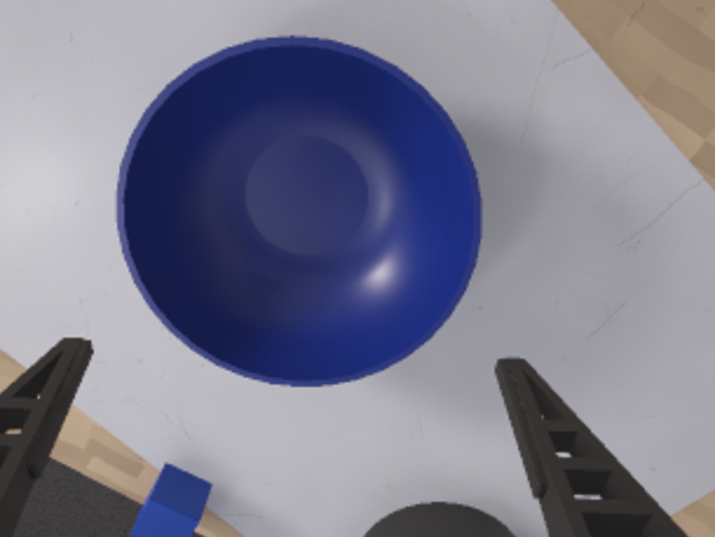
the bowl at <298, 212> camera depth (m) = 0.282
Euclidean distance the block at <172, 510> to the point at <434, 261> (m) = 0.184
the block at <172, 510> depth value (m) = 0.318
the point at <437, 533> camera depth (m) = 0.328
